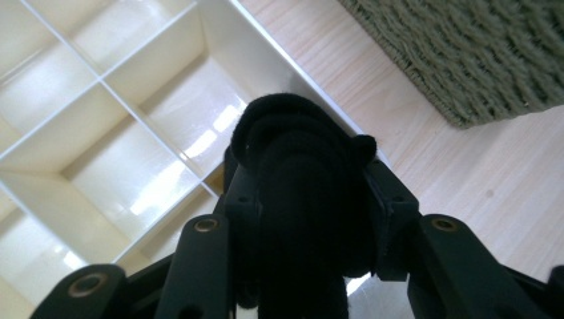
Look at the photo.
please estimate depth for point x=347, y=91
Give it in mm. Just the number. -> 198
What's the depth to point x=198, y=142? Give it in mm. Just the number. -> 177
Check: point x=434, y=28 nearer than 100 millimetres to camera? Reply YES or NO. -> NO
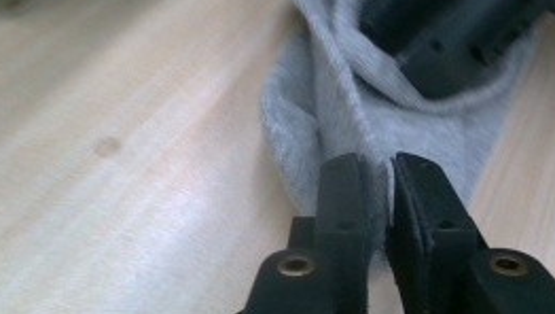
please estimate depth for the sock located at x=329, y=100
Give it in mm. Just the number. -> 117
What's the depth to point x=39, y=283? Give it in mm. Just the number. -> 107
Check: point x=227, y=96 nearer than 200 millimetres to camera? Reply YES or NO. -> YES
